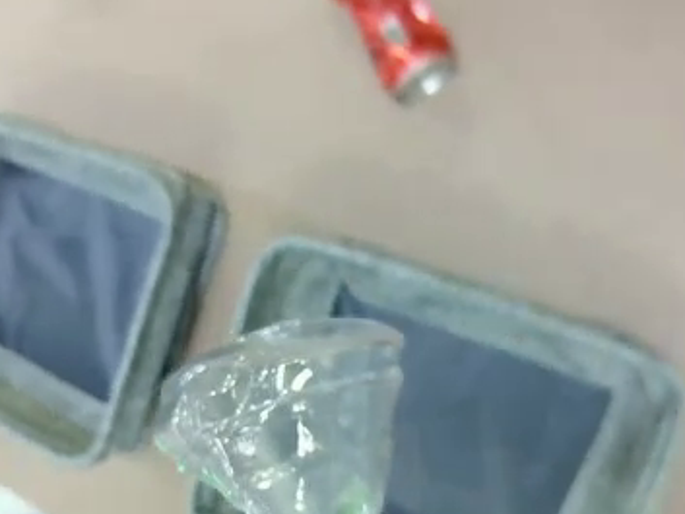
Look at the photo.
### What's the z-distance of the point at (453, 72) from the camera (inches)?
19.8 inches

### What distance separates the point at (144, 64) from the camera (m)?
0.570 meters

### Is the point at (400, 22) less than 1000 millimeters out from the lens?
yes

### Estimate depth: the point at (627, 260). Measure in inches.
18.3 inches

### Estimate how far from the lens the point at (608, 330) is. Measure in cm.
46.6 centimeters

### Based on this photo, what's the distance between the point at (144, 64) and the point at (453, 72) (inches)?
10.0 inches

